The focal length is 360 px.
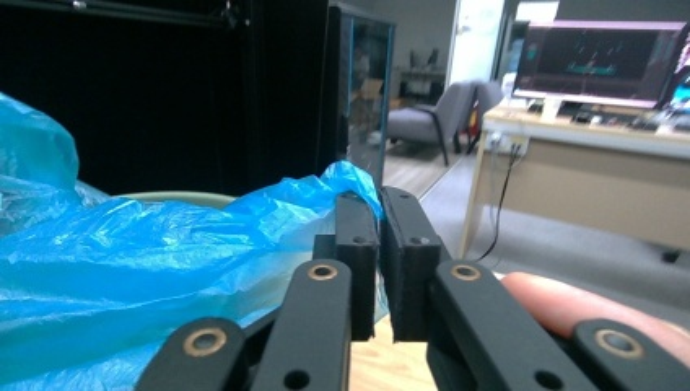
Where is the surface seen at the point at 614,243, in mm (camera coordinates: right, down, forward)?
(1574, 281, 2040)

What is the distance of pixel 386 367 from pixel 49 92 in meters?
1.185

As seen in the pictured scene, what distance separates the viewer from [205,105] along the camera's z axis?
1.459 metres

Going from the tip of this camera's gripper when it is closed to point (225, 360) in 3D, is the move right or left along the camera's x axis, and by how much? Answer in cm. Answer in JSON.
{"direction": "left", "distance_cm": 2.6}

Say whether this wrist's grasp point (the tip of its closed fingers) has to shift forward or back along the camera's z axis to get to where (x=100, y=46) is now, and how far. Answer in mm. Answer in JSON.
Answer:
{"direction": "forward", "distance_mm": 962}

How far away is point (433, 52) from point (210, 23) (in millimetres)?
4096

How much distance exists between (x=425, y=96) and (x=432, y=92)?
0.109 meters

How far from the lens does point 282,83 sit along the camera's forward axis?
1.518m

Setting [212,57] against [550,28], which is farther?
[550,28]

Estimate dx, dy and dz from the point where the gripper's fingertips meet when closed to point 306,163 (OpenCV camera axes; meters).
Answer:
(-0.177, -0.149, 1.497)

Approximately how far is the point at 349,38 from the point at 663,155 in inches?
50.68

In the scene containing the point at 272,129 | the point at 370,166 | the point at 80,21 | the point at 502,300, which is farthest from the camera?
the point at 370,166

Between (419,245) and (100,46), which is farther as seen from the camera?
(100,46)

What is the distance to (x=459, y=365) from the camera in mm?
63

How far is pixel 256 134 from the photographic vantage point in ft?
5.237

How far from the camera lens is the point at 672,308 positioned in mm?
1531

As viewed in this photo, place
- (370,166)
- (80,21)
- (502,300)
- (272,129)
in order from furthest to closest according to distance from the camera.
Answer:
(370,166) > (272,129) > (80,21) > (502,300)

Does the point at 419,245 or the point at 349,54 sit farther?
the point at 349,54

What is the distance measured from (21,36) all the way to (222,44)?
0.646 m

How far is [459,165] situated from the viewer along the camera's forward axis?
3400mm

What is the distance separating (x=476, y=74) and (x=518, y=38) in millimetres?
619

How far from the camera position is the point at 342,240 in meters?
0.081

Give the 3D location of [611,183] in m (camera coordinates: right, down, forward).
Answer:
(1.046, -0.047, 1.372)

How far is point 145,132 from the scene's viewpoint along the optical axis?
4.166ft

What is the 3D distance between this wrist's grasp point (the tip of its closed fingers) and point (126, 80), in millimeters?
1338

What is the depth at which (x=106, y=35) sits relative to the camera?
1.079m

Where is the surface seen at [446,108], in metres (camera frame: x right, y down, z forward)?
(0.974, -0.822, 3.343)
